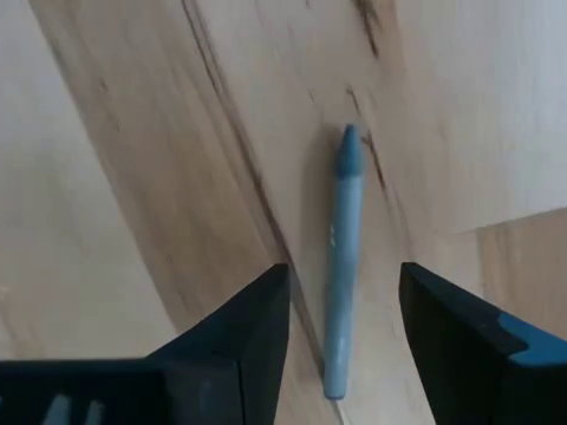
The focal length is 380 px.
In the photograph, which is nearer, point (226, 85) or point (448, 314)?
point (448, 314)

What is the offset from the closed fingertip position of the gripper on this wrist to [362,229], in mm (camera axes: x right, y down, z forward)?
(4, -14, 2)

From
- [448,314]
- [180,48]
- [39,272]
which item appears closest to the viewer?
[448,314]

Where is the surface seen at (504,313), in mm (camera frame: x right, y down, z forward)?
(43, 20, 71)

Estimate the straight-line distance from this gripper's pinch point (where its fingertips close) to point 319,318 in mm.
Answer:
20

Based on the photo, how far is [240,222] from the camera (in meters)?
0.11

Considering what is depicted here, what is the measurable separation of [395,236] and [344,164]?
0.03 meters

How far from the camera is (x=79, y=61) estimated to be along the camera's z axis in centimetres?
9.9

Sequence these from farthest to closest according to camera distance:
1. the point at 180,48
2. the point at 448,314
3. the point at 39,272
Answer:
1. the point at 39,272
2. the point at 180,48
3. the point at 448,314

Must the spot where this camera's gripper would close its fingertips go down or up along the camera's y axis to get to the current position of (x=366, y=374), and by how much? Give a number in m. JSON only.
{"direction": "down", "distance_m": 0.036}

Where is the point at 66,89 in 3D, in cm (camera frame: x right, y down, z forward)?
(-5.5, -3.1, 10.1)

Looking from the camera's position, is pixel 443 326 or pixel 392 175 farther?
pixel 392 175

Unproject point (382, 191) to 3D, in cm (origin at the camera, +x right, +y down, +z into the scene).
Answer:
(2.8, -0.6, 10.6)

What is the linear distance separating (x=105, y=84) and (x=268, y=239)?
2.30 inches

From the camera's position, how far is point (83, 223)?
0.369ft

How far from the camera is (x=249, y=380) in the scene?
0.06m

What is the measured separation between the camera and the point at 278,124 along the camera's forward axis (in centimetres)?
10.1

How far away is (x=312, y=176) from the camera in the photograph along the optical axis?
10.5 cm

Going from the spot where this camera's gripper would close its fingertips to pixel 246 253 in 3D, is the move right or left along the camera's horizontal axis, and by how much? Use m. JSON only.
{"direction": "left", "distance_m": 0.030}

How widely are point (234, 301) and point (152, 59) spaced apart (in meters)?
0.06

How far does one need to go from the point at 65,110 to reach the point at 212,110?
0.124ft

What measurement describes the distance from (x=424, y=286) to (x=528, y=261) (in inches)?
1.95

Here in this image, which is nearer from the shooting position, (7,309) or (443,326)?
(443,326)

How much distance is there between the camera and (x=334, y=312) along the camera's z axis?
11.6 centimetres

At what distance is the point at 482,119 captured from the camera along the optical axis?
0.10 meters

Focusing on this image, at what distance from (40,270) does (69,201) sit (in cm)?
2.5

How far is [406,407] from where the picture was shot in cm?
13.1
